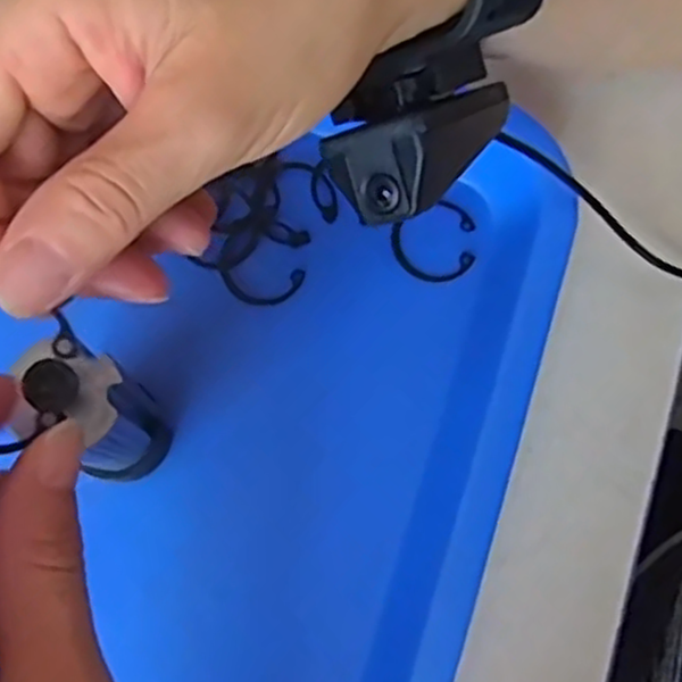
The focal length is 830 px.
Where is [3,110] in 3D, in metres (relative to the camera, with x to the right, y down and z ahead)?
(-0.069, -0.047, 0.159)

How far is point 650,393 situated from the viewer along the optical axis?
357mm

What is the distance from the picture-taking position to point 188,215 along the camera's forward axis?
0.663 feet

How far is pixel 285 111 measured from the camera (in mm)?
175

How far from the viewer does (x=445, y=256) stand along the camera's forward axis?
1.167 ft

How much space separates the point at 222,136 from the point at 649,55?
0.211 m

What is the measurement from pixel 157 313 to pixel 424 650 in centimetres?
16.6

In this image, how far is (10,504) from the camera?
16.7cm

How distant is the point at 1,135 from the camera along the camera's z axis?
16.3 centimetres

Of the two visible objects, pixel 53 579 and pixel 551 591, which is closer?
pixel 53 579

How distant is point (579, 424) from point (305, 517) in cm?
11.6

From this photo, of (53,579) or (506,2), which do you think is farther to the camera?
(506,2)

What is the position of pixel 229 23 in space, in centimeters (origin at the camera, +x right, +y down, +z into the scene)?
(-2.2, -6.3, 15.8)

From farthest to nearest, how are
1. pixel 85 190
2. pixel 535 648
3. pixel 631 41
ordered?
pixel 535 648 → pixel 631 41 → pixel 85 190

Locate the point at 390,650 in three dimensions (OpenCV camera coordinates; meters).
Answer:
(0.017, 0.117, 0.330)

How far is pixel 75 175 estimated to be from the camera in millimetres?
158

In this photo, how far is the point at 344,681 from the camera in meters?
0.327

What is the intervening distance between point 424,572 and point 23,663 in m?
0.202

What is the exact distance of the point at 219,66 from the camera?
159 millimetres

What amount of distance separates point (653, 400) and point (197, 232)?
22.9 centimetres

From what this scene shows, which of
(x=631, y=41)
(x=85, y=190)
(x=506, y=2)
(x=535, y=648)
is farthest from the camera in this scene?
(x=535, y=648)

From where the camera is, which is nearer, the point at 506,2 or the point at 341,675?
the point at 506,2

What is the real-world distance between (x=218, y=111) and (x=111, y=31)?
2.7cm
